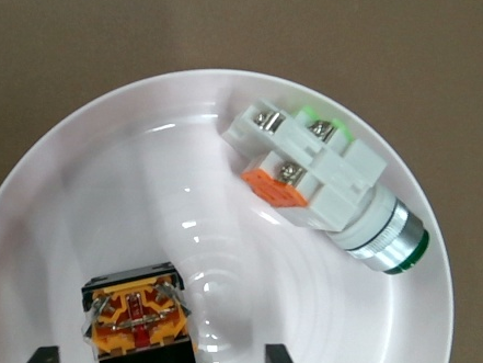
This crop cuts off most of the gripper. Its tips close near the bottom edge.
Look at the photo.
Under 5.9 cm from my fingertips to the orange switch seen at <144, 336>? Yes
